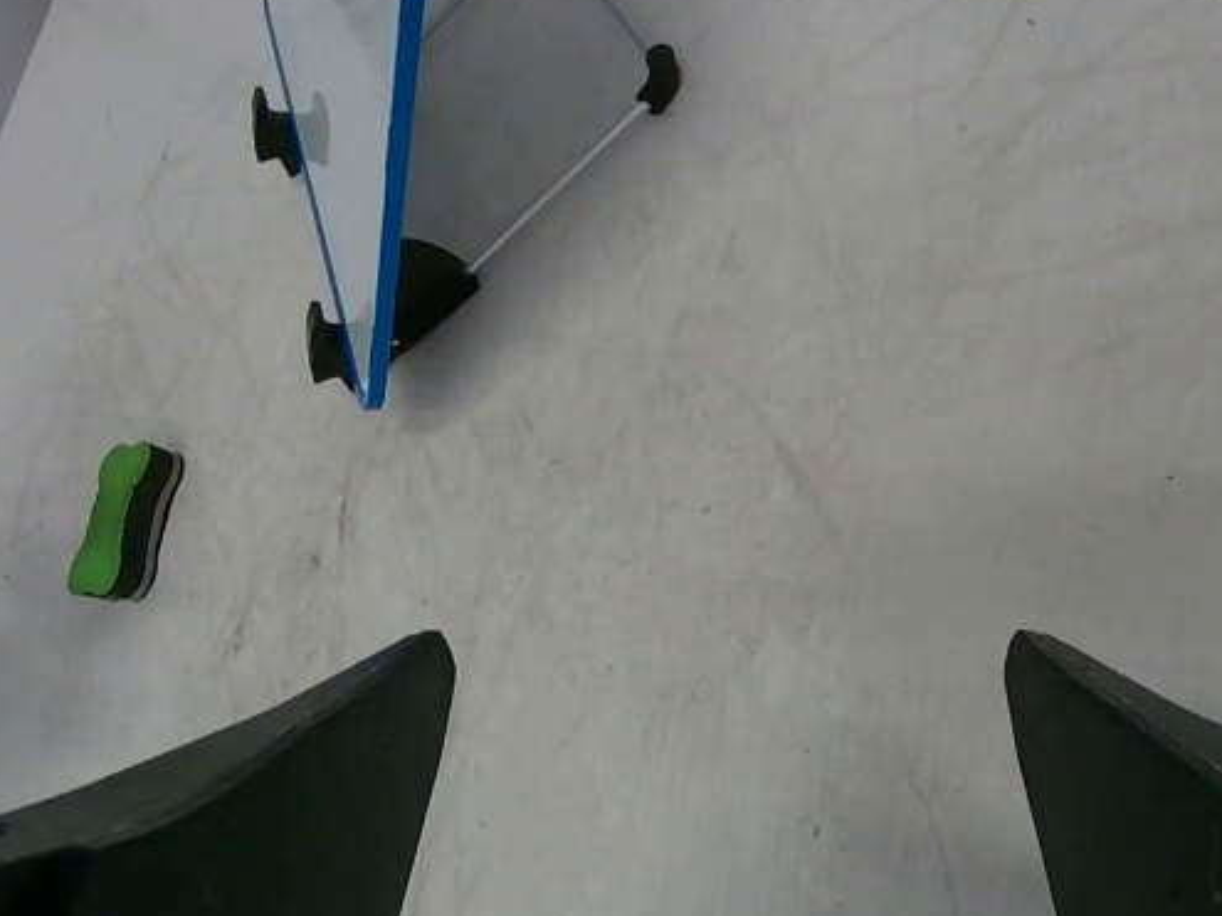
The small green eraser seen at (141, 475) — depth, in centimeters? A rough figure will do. I'd say 43 cm.
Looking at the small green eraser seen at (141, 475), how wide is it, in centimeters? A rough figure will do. Best guess: 3 cm.
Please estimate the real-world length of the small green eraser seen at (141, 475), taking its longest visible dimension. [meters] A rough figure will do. I'd put the small green eraser seen at (141, 475) at 0.07 m.
